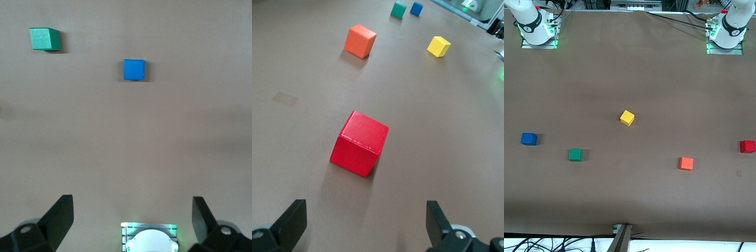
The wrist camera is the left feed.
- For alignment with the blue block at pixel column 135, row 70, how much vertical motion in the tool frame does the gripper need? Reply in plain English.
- Approximately 0.161 m up.
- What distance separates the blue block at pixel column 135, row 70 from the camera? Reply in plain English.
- It's about 0.511 m away.
